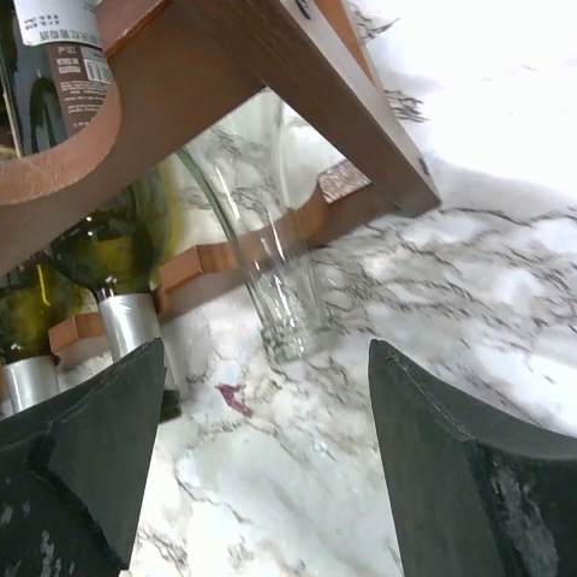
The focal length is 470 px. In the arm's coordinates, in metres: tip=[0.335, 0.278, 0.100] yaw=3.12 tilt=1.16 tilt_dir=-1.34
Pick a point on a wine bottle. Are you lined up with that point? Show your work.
Wine bottle: pixel (57, 78)
Where the gripper would land, going straight down: (365, 366)
Offset right in the picture: about -0.131 m
Offset up in the picture: about 0.153 m
Picture right, in the arm's axes = (cos(yaw), sin(yaw)) = (cos(3.12), sin(3.12)) = (-1.000, 0.022)
Picture up, in the arm's axes = (-sin(yaw), cos(yaw)) = (-0.022, -1.000)
Move = offset right * picture right + offset up * picture up = -0.131 * (-1.000, 0.022) + 0.153 * (-0.022, -1.000) = (0.128, -0.156) m
New position = tip + move = (0.335, 0.278) + (0.128, -0.156) = (0.463, 0.122) m
Length of the move = sqrt(0.128^2 + (-0.156)^2) = 0.202 m
Lined up (within 0.02 m)? 0.202 >= 0.02, so no
